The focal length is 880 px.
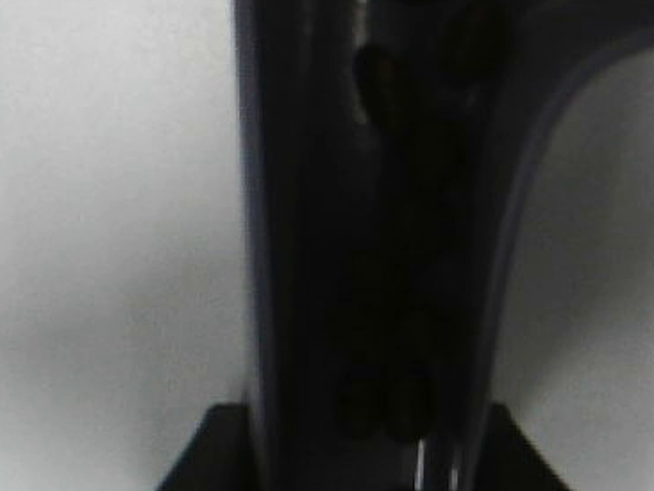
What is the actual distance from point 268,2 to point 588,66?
43 millimetres

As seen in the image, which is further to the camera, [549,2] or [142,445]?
[142,445]

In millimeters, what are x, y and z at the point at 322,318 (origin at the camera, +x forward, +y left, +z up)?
(125, 1, -10)

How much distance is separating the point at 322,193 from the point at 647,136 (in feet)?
0.145

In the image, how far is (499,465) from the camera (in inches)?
3.85

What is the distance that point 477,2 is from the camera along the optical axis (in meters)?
0.111

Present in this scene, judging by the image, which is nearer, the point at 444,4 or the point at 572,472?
the point at 444,4

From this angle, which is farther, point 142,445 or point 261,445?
point 142,445

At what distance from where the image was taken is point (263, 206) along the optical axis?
12.2cm

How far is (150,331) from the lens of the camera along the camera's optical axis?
0.130m

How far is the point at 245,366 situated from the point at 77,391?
26 millimetres

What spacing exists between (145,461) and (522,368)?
0.061 metres

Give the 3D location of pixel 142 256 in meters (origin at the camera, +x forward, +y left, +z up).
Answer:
(0.125, 0.026, -0.002)

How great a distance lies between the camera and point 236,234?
0.124 m

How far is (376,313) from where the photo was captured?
0.405 ft

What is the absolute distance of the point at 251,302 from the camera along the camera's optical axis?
0.416 ft

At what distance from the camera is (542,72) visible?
117 millimetres

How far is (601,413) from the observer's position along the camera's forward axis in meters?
0.134

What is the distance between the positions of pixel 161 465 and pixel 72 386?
0.063 feet

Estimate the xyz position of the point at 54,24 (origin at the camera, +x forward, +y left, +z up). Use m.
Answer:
(0.112, 0.034, 0.028)
